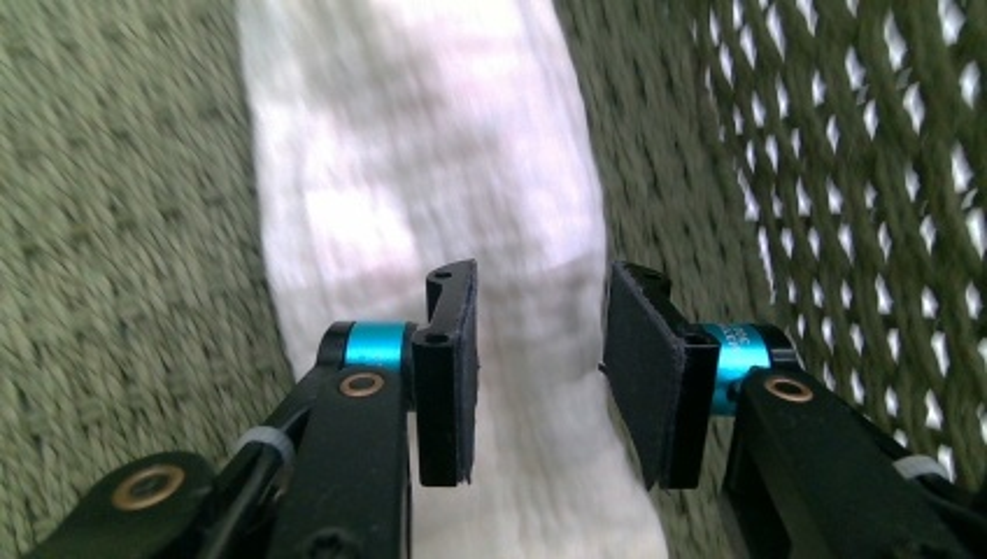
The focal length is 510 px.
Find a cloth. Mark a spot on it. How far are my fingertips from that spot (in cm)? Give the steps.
Where the fingertips would meet: at (536, 312), depth ≈ 11.4 cm
Cloth: at (422, 157), depth ≈ 13.4 cm
Ahead = object depth − fingertip depth = 13.4 − 11.4 = 2.0 cm
Right of the fingertips ≈ -2.8 cm
Down from the fingertips ≈ -4.0 cm
Distance = √(ahead² + right² + down²) = √(2.0² + (-2.8)² + (-4.0)²) = 5.3 cm
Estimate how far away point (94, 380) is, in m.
0.12
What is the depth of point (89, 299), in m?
0.12
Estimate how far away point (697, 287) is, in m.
0.15
